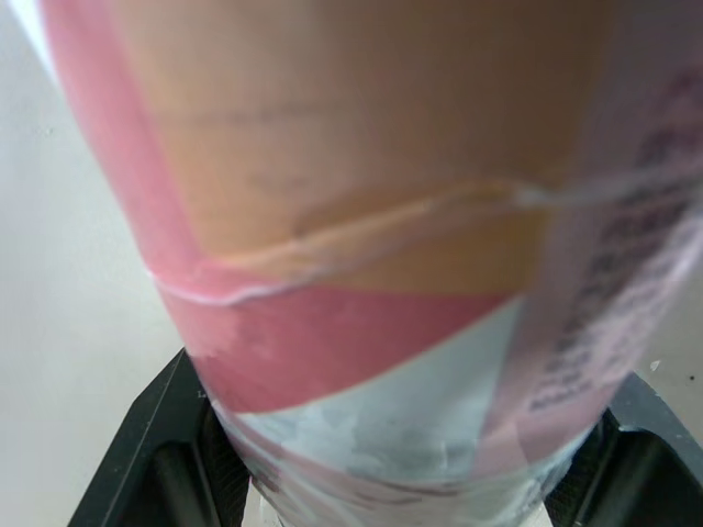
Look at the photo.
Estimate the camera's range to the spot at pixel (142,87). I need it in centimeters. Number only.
6.0
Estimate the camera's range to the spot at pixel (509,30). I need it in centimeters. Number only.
4.9
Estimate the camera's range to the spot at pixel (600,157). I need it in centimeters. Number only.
6.0
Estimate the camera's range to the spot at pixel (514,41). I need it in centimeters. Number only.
5.0
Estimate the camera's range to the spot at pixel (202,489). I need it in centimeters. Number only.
6.6
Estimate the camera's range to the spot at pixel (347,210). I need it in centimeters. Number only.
5.3
